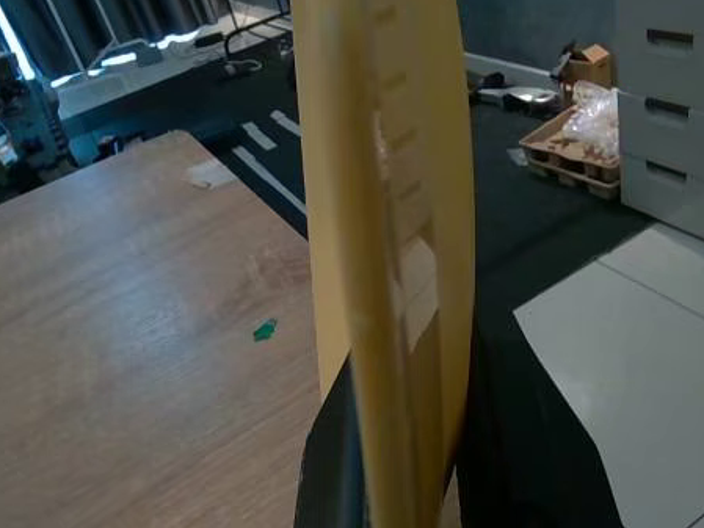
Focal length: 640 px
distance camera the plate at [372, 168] 7.0 centimetres.
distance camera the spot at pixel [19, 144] 146.5 centimetres.
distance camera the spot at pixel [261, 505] 23.6 centimetres.
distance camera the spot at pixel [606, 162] 153.2 centimetres.
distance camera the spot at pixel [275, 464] 25.0 centimetres.
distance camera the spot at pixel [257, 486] 24.3 centimetres.
